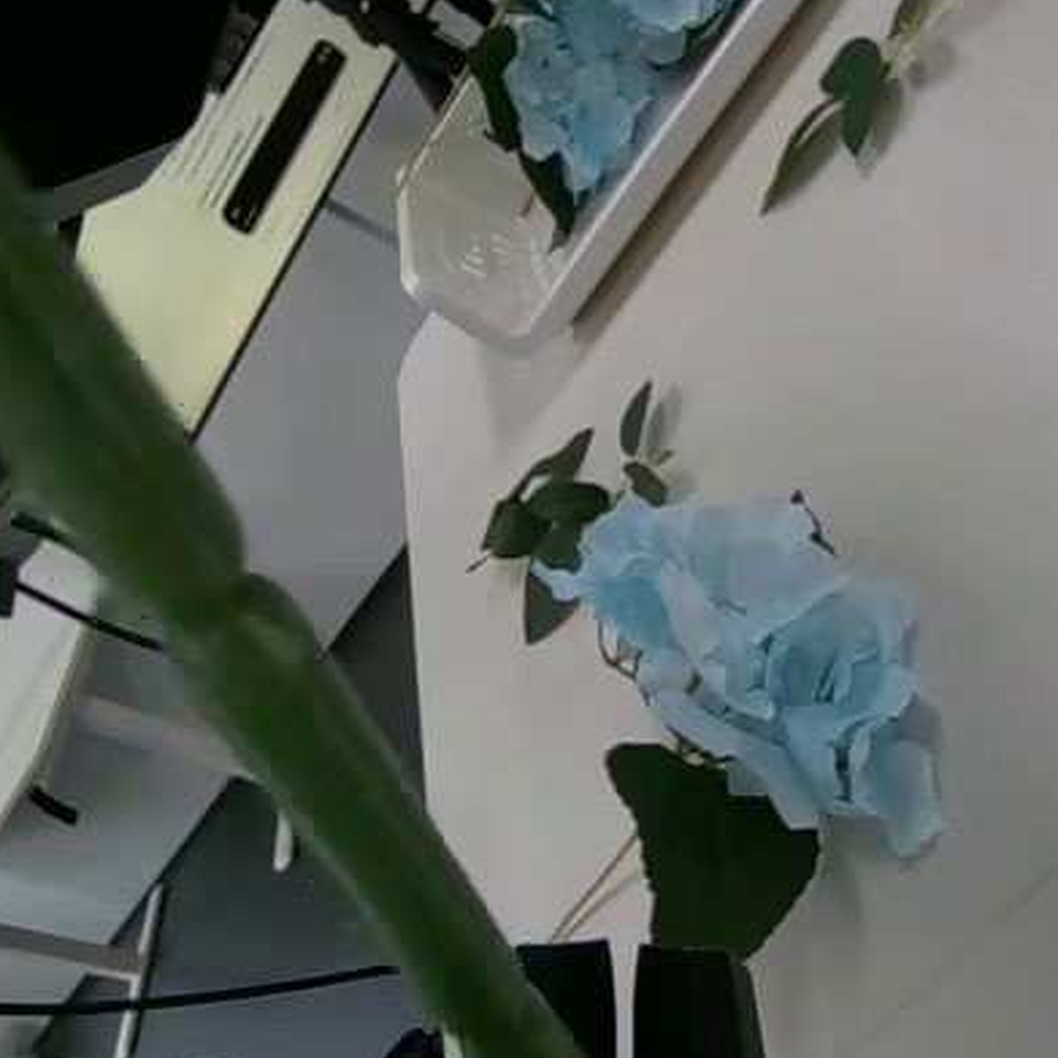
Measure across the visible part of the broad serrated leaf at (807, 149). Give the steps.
Real size ≈ 6.9 cm
Opposite edges: (766, 212), (838, 104)
Size in pixels = √((838 - 766)² + (212 - 104)²) = 130 px
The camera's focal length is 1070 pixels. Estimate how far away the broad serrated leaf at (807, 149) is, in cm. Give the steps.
Distance = focal length · real size / size in pixels = 1070 · 6.9 / 130 = 56.8 cm
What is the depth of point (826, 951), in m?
0.351
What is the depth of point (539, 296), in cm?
80.4
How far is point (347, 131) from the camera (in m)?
2.054
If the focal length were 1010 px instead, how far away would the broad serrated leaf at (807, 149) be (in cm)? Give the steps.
Distance = focal length · real size / size in pixels = 1010 · 6.9 / 130 = 53.6 cm
